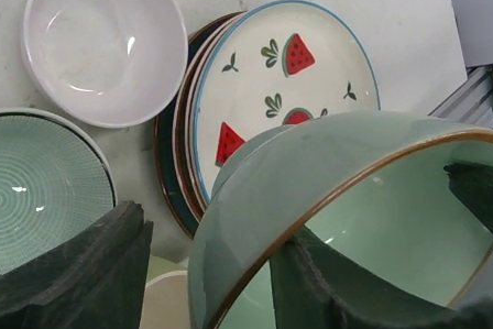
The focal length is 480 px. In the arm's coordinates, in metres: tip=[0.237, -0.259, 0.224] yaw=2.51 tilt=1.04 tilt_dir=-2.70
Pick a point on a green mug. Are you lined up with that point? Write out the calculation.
Green mug: pixel (341, 175)
Going straight down, the gripper lands at: (35, 179)
Error right in the image ~ 0.001 m
Error up in the image ~ 0.014 m
Image right, in the arm's axes = (cos(yaw), sin(yaw)) = (cos(2.51), sin(2.51)) = (-0.807, 0.590)
Image up, in the arm's axes = (-sin(yaw), cos(yaw)) = (-0.590, -0.807)
Move = error right * image right + error up * image up = 0.001 * (-0.807, 0.590) + 0.014 * (-0.590, -0.807) = (-0.009, -0.011) m
Goal = tip + move = (0.237, -0.259) + (-0.009, -0.011) = (0.228, -0.270) m
Length of the move = sqrt((-0.009)**2 + (-0.011)**2) = 0.014 m
Lined up (within 0.02 m)? 0.014 < 0.02, so yes
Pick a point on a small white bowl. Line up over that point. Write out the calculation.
Small white bowl: pixel (105, 32)
Going straight down, the gripper lands at: (35, 179)
Error right in the image ~ 0.059 m
Error up in the image ~ 0.101 m
Image right, in the arm's axes = (cos(yaw), sin(yaw)) = (cos(2.51), sin(2.51)) = (-0.807, 0.590)
Image up, in the arm's axes = (-sin(yaw), cos(yaw)) = (-0.590, -0.807)
Move = error right * image right + error up * image up = 0.059 * (-0.807, 0.590) + 0.101 * (-0.590, -0.807) = (-0.107, -0.047) m
Goal = tip + move = (0.237, -0.259) + (-0.107, -0.047) = (0.130, -0.306) m
Length of the move = sqrt((-0.107)**2 + (-0.047)**2) = 0.117 m
Lined up to begin with (within 0.02 m)? 0.117 >= 0.02, so no
